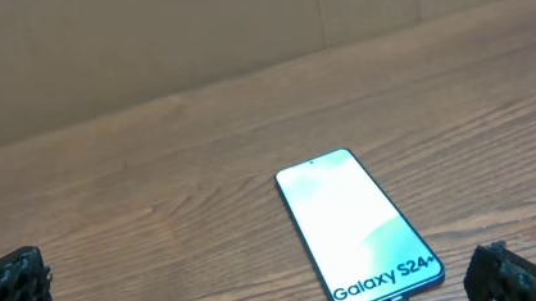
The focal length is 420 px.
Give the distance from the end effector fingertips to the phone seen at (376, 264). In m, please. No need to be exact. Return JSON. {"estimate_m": 0.21}
